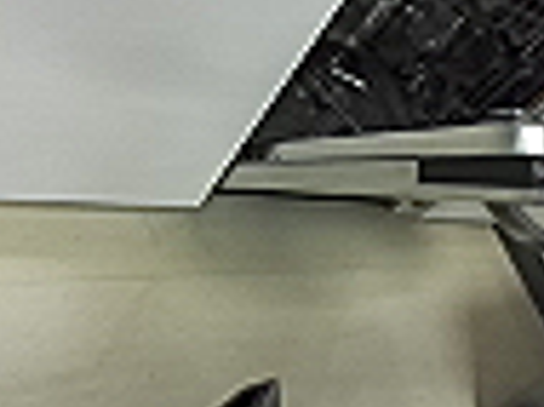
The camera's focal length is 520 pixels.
Input: Are the camera and the spot at (483, 375) separated by more than 3m? (yes/no)
Output: No
Input: Give the depth of the spot at (397, 289) relative to the camera. [metres] Reply in plain English.
Output: 1.32m.
Input: Let me know whether the spot at (94, 364) is farther from the camera than 0.63m. (yes/no)
Output: Yes
Input: I'd like the distance from the camera to the spot at (392, 237). [metres] Reply in plain English.
Output: Maybe 1.42m.
Input: what's the real distance the spot at (249, 323) to the spot at (455, 392)
[metres] Reply in plain English.
Output: Just about 0.54m.
Input: Nearer to camera: the spot at (277, 232), or the spot at (249, 323)? Reply in plain English.
Output: The spot at (249, 323) is the nearer one.
Input: Camera-to-spot at (455, 392) range? [metres] Reply in plain English.
Output: It's 1.20m away.
